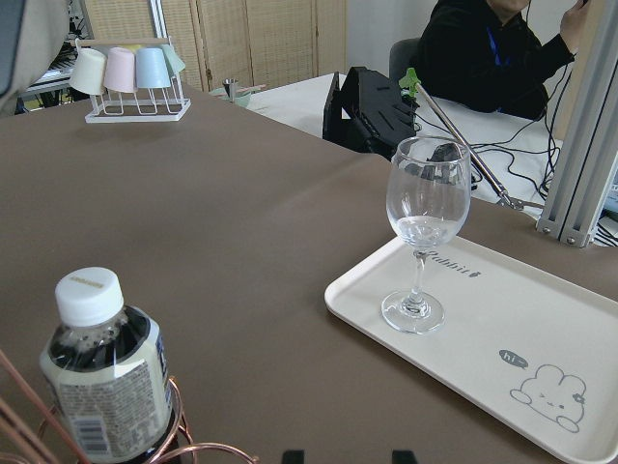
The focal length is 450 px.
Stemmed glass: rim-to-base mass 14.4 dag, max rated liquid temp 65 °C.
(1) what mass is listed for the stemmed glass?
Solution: 14.4 dag
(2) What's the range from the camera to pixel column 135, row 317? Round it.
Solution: roughly 25 cm
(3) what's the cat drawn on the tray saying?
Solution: It's a rabbit rather than a cat, and its speech bubble says "hi".
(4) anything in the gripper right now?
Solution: No, there's nothing between the two black fingertips at the bottom edge.
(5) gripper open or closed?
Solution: It's open, with a clear gap between the fingertips.
